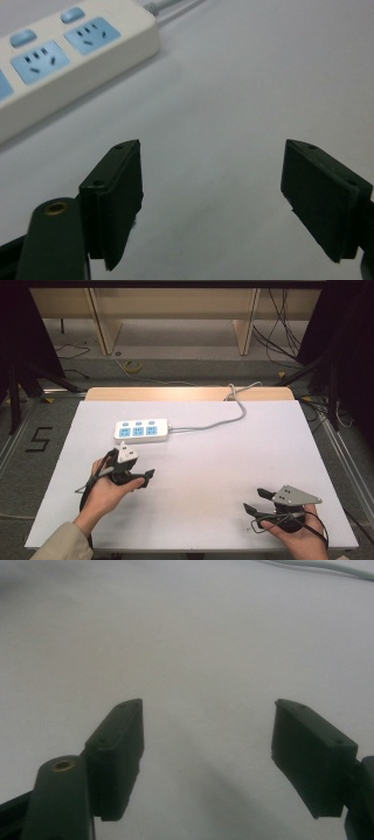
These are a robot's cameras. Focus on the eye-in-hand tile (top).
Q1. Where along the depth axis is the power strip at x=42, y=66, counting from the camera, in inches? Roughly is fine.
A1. It's about 7 in away.

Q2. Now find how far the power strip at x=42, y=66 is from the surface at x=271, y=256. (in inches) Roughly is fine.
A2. Just about 8 in.

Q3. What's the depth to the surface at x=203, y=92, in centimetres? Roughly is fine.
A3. I'd say 20 cm.

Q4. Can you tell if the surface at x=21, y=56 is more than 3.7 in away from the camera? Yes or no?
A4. yes

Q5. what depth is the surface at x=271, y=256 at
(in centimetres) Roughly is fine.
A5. Maybe 14 cm.

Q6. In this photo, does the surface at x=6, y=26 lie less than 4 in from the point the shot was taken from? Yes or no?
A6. no

